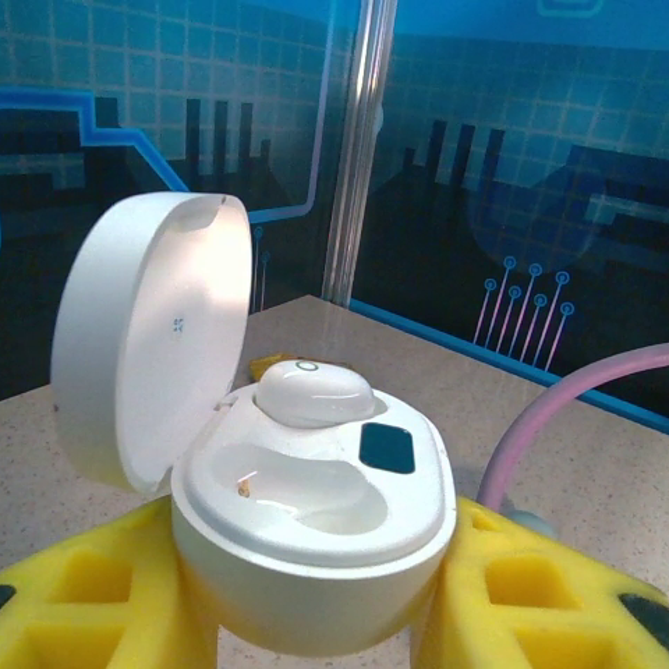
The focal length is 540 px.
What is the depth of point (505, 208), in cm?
74.8
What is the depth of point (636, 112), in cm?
62.5
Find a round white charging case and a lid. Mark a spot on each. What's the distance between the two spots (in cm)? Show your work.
Round white charging case: pixel (312, 544), depth: about 5.9 cm
Lid: pixel (155, 303), depth: about 7.8 cm
Difference across the image: about 3.5 cm
Depth difference = 7.8 - 5.9 = 1.9 cm
Straight-line distance = sqrt(difference across the image^2 + depth difference^2) = sqrt(3.5^2 + 1.9^2) = 4.0 cm
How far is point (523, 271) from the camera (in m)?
0.75
